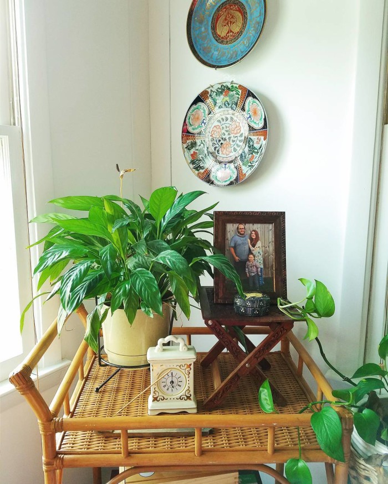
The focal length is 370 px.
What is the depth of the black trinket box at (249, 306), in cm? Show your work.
Opposite edges: (233, 304), (270, 304)
Real size ≈ 8.6 cm
Size in the image = 270 - 233 = 37 px
Distance from the camera = focal length * real size / size in the image = 370 * 8.6 / 37 = 86.0 cm
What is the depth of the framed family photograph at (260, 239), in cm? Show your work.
Opposite edges: (231, 211), (231, 303)
Real size ≈ 24.8 cm
Size in the image = 303 - 211 = 92 px
Distance from the camera = focal length * real size / size in the image = 370 * 24.8 / 92 = 99.7 cm
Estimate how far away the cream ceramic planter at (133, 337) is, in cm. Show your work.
Opposite edges: (102, 333), (169, 333)
Real size ≈ 16.9 cm
Size in the image = 169 - 102 = 67 px
Distance from the camera = focal length * real size / size in the image = 370 * 16.9 / 67 = 93.3 cm
